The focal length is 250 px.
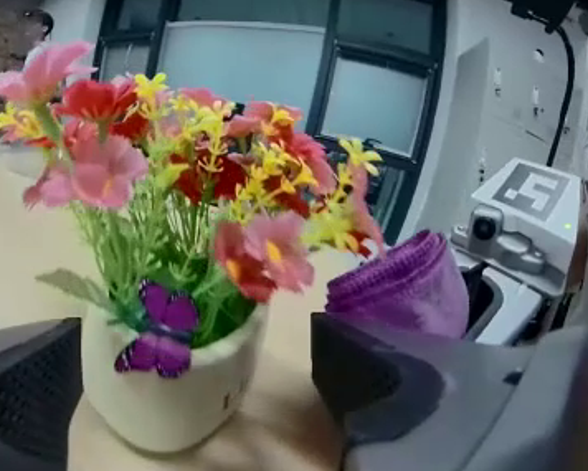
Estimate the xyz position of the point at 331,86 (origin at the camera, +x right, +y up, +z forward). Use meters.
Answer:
(0.391, 1.261, 2.025)

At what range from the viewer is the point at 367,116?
6.890 ft

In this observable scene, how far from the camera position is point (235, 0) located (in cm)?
180.4

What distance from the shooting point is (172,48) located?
1930mm

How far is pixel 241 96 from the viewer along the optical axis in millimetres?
2080

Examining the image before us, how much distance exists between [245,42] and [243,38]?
3.9cm

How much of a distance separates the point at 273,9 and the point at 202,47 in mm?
794

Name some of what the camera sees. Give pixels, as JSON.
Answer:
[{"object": "small white round flower pot", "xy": [170, 404]}]

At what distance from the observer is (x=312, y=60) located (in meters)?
1.943

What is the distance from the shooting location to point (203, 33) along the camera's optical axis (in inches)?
73.92

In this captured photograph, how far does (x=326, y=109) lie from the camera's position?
2.099m

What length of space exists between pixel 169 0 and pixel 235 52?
1040mm

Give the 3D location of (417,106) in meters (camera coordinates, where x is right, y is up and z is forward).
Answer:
(1.123, 1.045, 2.040)

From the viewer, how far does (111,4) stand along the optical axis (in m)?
1.683
